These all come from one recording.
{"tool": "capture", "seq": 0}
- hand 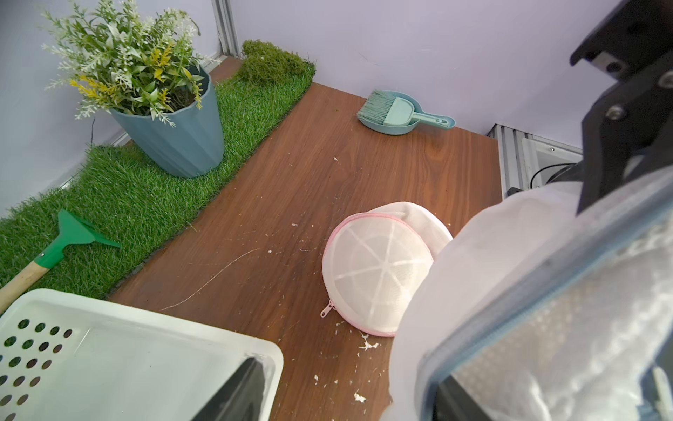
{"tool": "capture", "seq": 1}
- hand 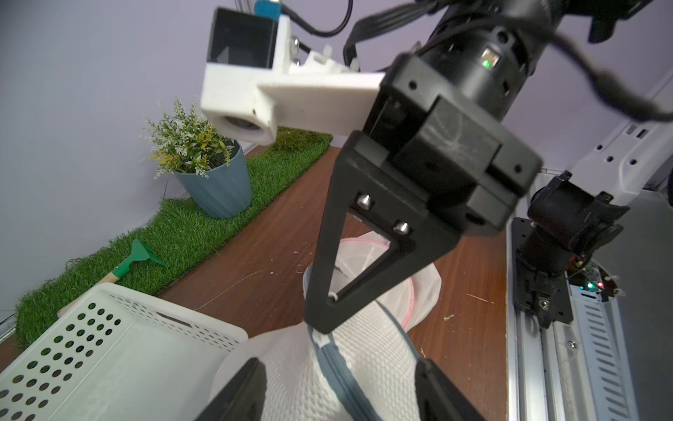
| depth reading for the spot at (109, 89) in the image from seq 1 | 42.7 centimeters |
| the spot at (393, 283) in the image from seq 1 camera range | 11.8 centimeters |
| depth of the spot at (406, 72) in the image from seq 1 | 8.1 centimeters |
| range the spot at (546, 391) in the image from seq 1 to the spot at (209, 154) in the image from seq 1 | 62.1 centimeters |
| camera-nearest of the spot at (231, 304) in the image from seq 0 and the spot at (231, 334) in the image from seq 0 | the spot at (231, 334) in the image from seq 0 |
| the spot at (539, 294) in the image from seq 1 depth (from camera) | 35.5 centimeters |
